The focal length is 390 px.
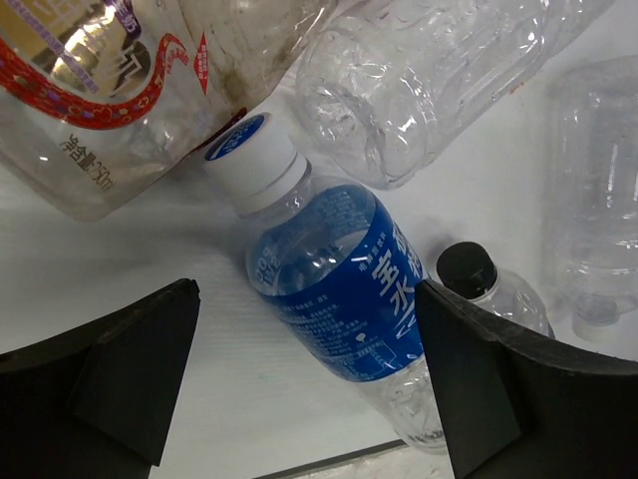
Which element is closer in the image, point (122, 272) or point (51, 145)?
point (51, 145)

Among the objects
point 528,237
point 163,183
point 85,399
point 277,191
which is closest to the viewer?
point 85,399

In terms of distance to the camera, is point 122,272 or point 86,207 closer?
point 86,207

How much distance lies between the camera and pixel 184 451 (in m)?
0.205

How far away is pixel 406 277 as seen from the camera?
0.496 feet

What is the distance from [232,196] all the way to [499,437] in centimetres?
10.0

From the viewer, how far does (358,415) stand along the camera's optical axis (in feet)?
0.869

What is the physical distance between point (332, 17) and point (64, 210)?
12.7cm

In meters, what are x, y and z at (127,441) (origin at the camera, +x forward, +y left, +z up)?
(0.098, 0.049, -0.050)

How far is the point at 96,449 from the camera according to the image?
85mm

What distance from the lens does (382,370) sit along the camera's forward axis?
0.534 feet

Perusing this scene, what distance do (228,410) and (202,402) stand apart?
0.017 meters

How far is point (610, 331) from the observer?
0.430 m

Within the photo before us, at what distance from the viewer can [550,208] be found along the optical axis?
0.946 ft

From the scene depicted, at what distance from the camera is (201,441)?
0.208 metres

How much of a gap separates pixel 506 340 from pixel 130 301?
0.145 meters

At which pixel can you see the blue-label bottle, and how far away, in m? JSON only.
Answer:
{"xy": [334, 289], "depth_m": 0.138}

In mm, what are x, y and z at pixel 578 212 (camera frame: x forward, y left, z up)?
(310, -206, 27)
